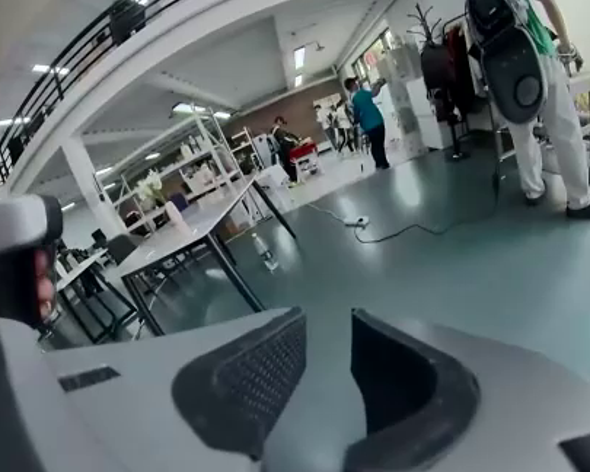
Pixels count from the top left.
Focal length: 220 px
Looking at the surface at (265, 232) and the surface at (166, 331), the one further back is the surface at (265, 232).
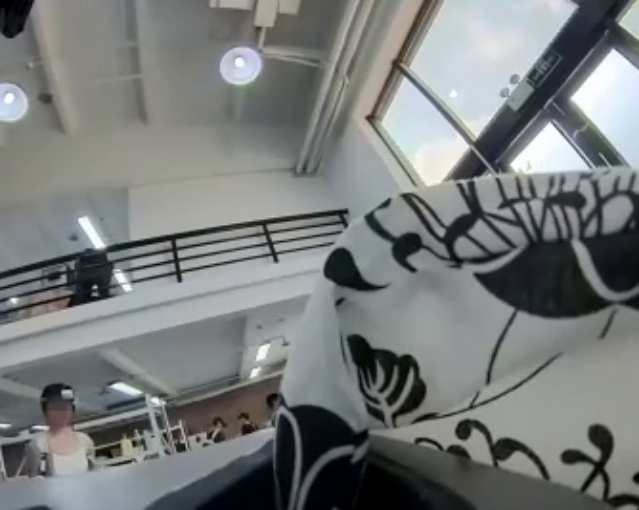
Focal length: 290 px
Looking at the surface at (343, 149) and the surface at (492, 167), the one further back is the surface at (343, 149).
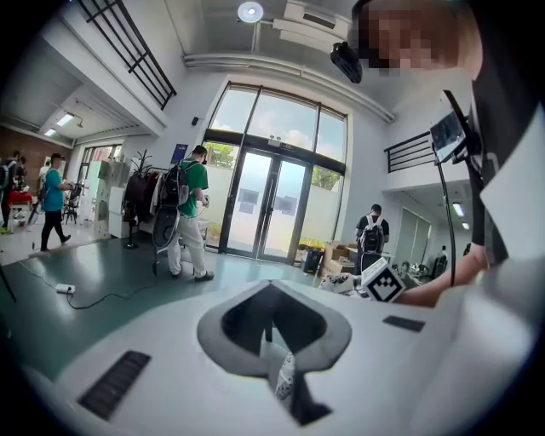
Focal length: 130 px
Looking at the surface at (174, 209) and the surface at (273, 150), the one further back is the surface at (273, 150).
